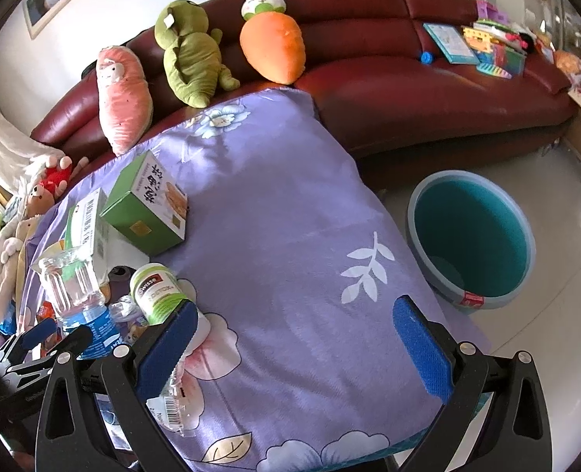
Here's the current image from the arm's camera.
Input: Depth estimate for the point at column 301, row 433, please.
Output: ~14.2 centimetres
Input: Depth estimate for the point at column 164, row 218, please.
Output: ~24.8 centimetres
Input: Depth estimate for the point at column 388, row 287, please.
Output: ~19.5 centimetres
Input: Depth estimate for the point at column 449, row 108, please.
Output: ~50.0 centimetres
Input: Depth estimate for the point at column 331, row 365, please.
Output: ~17.0 centimetres
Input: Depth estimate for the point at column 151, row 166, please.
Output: ~25.3 centimetres
